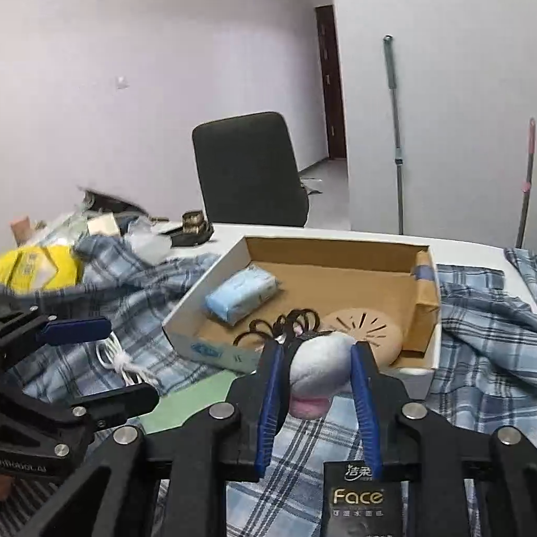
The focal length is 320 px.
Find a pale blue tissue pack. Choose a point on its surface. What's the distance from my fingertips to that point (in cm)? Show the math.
Where the fingertips would meet: pixel (314, 356), depth ≈ 12.9 cm
Pale blue tissue pack: pixel (251, 285), depth ≈ 34.0 cm
Ahead = object depth - fingertip depth = 34.0 - 12.9 = 21.1 cm
Right of the fingertips ≈ -6.7 cm
Down from the fingertips ≈ -1.8 cm
Total distance = √(ahead² + right² + down²) = √(21.1² + (-6.7)² + (-1.8)²) = 22.2 cm
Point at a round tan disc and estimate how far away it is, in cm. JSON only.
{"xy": [375, 328], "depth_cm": 28.5}
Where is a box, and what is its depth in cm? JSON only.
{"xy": [326, 276], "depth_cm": 39.1}
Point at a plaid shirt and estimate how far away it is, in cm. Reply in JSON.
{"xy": [526, 370], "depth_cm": 20.5}
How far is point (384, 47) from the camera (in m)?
1.08
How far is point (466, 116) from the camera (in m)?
1.09
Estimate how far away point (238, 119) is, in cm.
101.6
